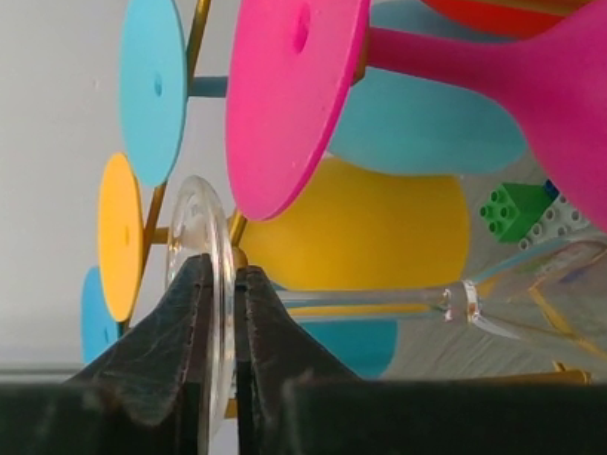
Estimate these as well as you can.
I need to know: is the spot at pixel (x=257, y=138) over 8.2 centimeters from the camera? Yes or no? yes
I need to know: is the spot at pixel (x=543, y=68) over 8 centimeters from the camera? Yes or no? yes
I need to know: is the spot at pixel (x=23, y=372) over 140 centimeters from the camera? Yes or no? no
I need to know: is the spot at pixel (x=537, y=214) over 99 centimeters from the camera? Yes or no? no
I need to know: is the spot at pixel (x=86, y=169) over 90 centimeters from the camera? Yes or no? no
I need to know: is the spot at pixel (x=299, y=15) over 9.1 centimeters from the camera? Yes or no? yes
